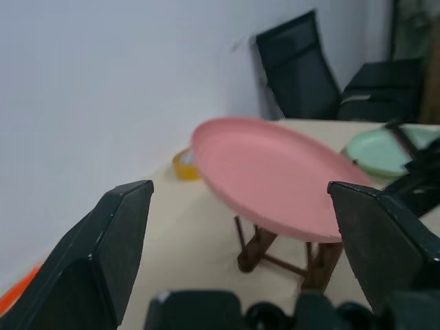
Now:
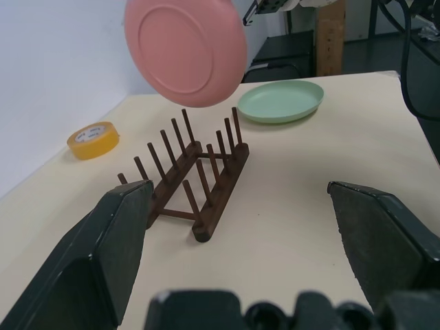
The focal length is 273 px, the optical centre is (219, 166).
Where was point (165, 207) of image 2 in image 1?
[266, 252]
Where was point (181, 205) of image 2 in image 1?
[283, 253]
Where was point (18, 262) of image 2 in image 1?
hidden
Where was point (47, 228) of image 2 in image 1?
[151, 244]
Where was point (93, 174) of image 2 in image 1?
[193, 197]
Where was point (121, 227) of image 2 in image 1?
on the gripper
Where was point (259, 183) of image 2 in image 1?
hidden
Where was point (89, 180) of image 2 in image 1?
[189, 202]
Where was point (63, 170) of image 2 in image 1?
[165, 186]
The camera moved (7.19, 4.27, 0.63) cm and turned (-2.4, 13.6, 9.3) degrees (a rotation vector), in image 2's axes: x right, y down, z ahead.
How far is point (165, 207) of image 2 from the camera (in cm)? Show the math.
Match in image 1: (266, 252)
Lens distortion: small
Without the rotation = (266, 252) rotated by (2.4, -13.6, -9.3) degrees = (213, 235)
Disparity in x = 213 - 165 = 48 px
Pixels from centre = 213 - 219 = -6 px
Depth = (focal length * move right - pixels from centre * move ahead) / disparity = (273 * 7.19 - (-6) * 0.63) / 48 = (1962.87 - (-3.78)) / 48 = 1966.65 / 48 = 41.0 cm
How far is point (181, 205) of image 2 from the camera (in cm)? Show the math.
Match in image 1: (283, 253)
Lens distortion: small
Without the rotation = (283, 253) rotated by (2.4, -13.6, -9.3) degrees = (229, 232)
Disparity in x = 229 - 181 = 48 px
Pixels from centre = 229 - 219 = 10 px
Depth = (focal length * move right - pixels from centre * move ahead) / disparity = (273 * 7.19 - 10 * 0.63) / 48 = (1962.87 - 6.3) / 48 = 1956.57 / 48 = 40.8 cm
